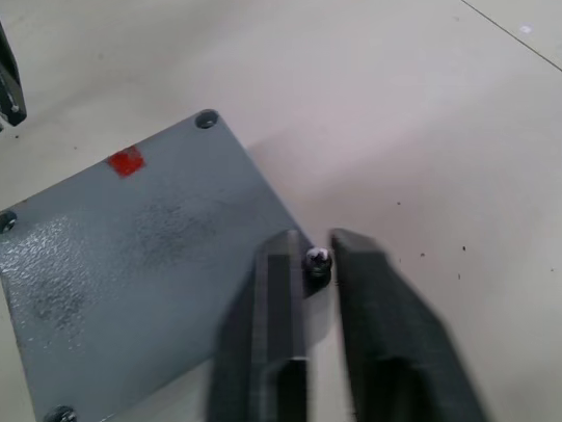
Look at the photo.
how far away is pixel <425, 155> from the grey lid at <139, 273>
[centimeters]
Roughly 12.5 cm.
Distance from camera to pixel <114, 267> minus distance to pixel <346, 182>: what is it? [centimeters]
Roughly -6.1 cm.
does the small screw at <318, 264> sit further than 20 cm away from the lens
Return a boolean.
False
